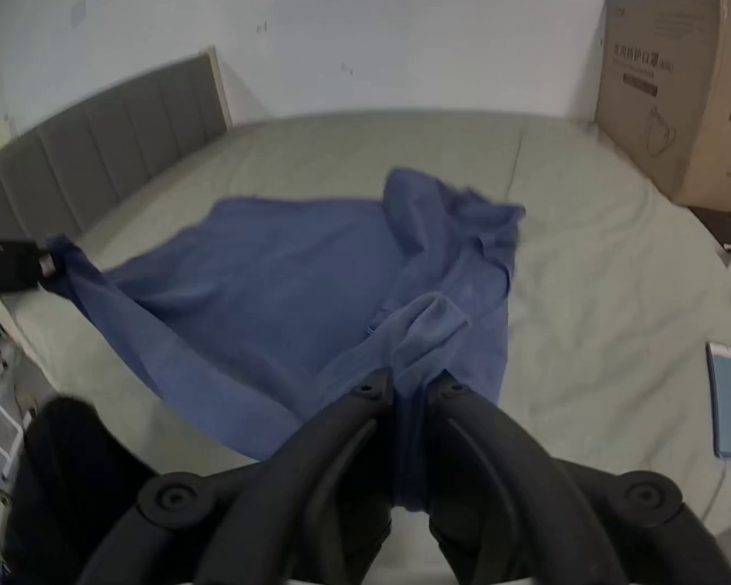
Has the spot at [375, 202] got more than 20cm of space between it and the camera? Reply YES or NO. Answer: YES
Between the spot at [500, 104] and the spot at [615, 89], which is at greater depth? Answer: The spot at [500, 104]
How far into the scene is the spot at [497, 22], counting from the camera? (in cm) Answer: About 68.8cm
